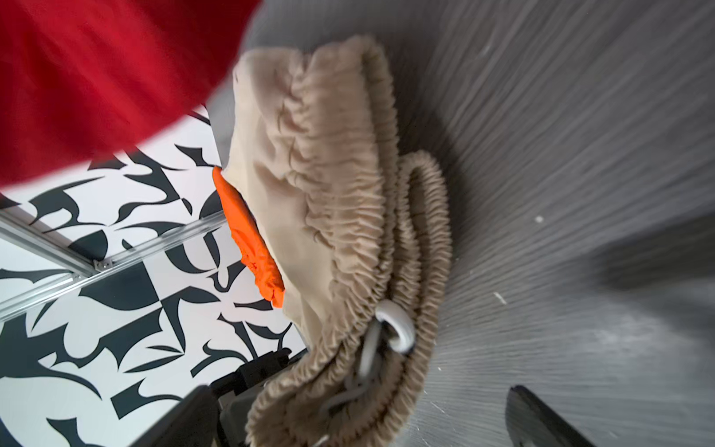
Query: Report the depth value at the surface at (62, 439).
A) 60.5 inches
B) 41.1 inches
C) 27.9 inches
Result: C
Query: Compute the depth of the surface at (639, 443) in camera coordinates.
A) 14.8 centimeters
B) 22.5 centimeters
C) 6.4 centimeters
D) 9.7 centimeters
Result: D
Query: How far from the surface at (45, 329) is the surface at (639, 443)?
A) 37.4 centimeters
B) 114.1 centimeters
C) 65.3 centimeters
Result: B
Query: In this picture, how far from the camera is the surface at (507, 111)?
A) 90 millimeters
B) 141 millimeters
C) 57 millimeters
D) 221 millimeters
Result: A
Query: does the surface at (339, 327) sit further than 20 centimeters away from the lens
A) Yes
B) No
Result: B
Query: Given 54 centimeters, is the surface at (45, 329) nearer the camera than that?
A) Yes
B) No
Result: B
